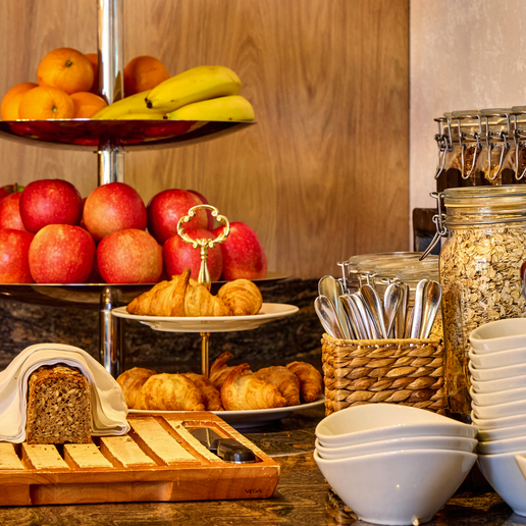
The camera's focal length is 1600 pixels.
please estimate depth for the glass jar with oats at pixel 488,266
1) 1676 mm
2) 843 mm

1

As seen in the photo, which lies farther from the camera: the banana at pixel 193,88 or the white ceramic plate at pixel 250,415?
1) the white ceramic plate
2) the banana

2

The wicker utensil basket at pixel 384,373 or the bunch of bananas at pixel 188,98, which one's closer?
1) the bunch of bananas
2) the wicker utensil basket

2

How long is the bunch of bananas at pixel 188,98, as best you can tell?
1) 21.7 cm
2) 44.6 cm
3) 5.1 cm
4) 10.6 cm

1

